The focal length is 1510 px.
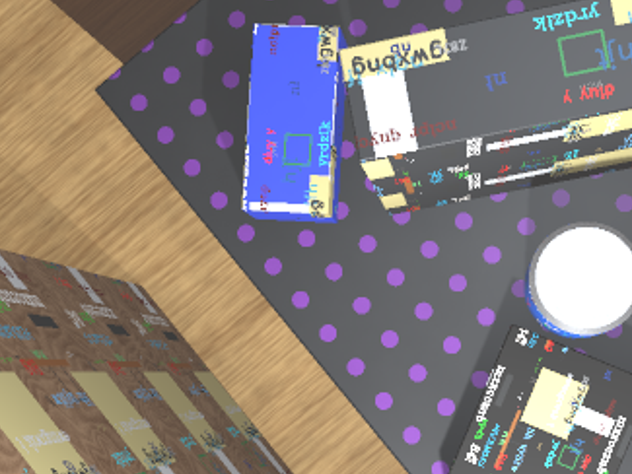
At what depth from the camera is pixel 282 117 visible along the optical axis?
1.058 m

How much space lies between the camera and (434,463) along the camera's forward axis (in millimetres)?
1094

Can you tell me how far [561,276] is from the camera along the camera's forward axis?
3.239ft

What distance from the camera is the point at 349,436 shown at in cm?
189.9

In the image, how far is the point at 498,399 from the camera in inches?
41.62

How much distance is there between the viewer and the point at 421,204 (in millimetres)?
1084

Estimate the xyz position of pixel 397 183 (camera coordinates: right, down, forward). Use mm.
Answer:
(51, -33, 947)

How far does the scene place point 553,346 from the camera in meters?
1.056

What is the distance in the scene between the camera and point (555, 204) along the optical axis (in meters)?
1.101

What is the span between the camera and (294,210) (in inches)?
41.38

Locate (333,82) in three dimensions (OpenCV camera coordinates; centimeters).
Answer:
(1.2, -10.7, 105.6)
